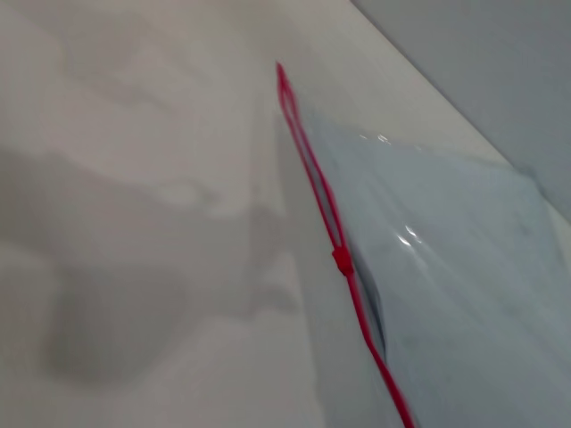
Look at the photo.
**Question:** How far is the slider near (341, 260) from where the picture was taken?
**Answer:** The slider near (341, 260) has a depth from the camera of 327 millimetres.

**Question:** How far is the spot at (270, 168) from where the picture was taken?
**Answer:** The spot at (270, 168) has a depth from the camera of 365 millimetres.

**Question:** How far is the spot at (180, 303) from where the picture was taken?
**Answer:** The spot at (180, 303) has a depth from the camera of 287 millimetres.

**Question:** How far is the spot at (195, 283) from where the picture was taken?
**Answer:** The spot at (195, 283) has a depth from the camera of 297 millimetres.

